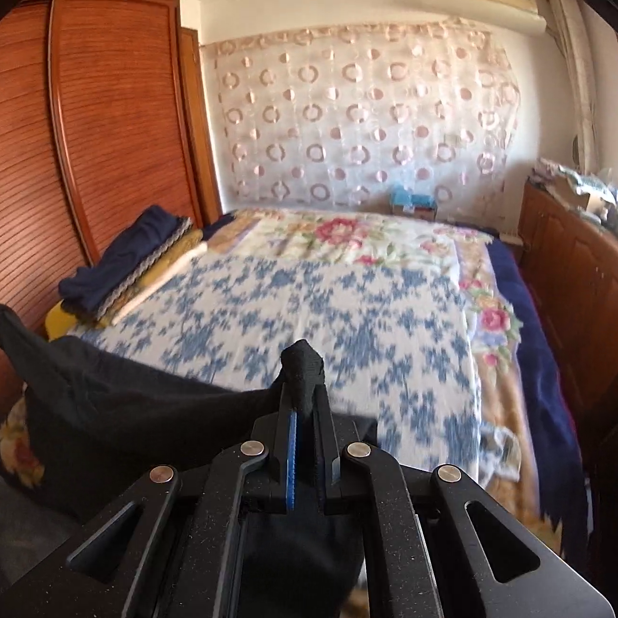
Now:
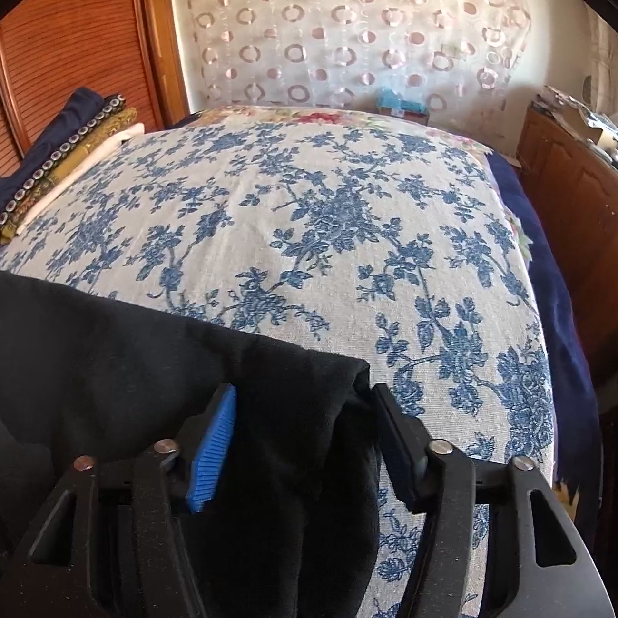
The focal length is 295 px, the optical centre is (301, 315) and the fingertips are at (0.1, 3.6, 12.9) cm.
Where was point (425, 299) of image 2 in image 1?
[405, 393]
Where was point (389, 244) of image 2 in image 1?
[388, 363]
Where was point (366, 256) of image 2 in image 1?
[375, 371]
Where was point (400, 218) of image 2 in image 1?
[395, 344]
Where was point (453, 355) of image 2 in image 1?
[417, 421]
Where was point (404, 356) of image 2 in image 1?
[391, 423]
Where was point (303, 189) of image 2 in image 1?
[339, 327]
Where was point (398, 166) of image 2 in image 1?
[398, 303]
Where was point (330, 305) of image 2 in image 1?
[356, 399]
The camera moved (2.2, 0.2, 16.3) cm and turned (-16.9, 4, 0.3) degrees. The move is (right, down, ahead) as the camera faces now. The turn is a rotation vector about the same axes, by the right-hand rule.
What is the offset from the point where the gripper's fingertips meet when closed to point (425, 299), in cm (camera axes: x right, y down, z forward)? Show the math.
In image 1: (405, 393)
Lens distortion: too large to triangulate
Depth by eye ≈ 15.7 cm
Right of the camera ≈ 7.1 cm
Down from the camera ≈ -0.9 cm
From the fingertips = (right, down, depth) - fingertips = (7.1, -0.9, 15.7) - (0.1, 3.6, 12.9) = (7.0, -4.5, 2.8) cm
Between the fingers? no
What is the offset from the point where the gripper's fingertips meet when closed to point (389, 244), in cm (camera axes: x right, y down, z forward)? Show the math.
In image 1: (388, 363)
Lens distortion: too large to triangulate
Depth by eye ≈ 18.3 cm
Right of the camera ≈ 5.8 cm
Down from the camera ≈ -4.7 cm
From the fingertips = (right, down, depth) - fingertips = (5.8, -4.7, 18.3) - (0.1, 3.6, 12.9) = (5.7, -8.3, 5.4) cm
Between the fingers? no
